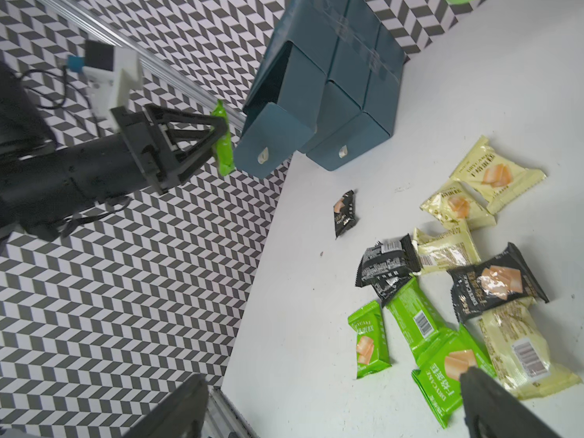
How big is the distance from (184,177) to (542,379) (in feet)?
1.15

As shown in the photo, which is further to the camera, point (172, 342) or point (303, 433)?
point (172, 342)

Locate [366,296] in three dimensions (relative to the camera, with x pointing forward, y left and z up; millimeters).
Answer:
(370, -110, -105)

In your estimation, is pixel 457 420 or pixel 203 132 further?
pixel 203 132

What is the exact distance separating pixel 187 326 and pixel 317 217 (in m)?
0.48

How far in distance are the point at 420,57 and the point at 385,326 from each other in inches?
17.94

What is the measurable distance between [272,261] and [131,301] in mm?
368

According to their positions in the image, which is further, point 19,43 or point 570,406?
point 19,43

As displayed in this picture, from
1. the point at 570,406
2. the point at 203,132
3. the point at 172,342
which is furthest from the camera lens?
the point at 172,342

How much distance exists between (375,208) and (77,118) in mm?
717

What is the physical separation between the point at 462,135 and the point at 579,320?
23.5 cm

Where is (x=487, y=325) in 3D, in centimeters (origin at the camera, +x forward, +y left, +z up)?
(20.5, -16.6, -8.4)

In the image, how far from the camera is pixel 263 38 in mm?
618

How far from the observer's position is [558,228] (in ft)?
0.69

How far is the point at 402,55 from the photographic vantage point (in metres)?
0.51

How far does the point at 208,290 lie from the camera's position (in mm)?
795

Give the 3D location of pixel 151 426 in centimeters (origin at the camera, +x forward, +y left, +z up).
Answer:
(7.0, 3.6, -5.1)

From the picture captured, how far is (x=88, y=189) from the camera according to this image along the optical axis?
0.27 meters

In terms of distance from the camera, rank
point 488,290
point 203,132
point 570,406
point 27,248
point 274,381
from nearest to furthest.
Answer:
point 570,406, point 488,290, point 203,132, point 274,381, point 27,248

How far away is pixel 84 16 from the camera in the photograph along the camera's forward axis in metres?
0.71

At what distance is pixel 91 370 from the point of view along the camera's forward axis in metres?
0.63

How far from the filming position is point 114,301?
673mm

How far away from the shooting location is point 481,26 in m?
0.39
